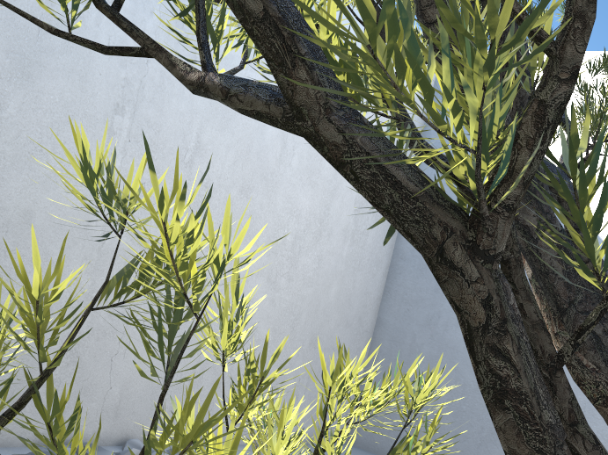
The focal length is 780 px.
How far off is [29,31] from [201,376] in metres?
1.85

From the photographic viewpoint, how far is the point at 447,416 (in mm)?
4736

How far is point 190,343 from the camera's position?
3914 mm

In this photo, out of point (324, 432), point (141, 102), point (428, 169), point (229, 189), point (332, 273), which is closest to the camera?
point (324, 432)

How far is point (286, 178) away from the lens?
4.31 m

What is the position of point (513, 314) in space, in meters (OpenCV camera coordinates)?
(0.06, 0.02, 0.22)

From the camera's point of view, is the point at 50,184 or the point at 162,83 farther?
the point at 162,83

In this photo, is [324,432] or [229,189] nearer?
[324,432]

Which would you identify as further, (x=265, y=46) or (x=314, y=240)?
(x=314, y=240)

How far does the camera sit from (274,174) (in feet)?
13.9

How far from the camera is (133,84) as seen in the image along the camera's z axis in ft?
11.4

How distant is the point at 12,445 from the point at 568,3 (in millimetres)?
3411

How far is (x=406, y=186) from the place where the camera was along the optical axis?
8.3 inches

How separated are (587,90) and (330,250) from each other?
11.7 ft

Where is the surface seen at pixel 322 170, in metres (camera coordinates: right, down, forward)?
(0.11, -0.33, 4.54)

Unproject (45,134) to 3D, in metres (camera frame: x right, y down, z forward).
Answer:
(-1.02, -0.36, 3.17)

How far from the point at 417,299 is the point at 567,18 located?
16.2 feet

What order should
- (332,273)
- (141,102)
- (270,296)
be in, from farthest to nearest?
(332,273) → (270,296) → (141,102)

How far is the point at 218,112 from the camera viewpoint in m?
3.86

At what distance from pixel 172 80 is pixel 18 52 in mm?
746

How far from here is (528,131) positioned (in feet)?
0.68

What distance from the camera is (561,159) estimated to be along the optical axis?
1.22 meters

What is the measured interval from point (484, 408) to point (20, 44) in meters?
3.20
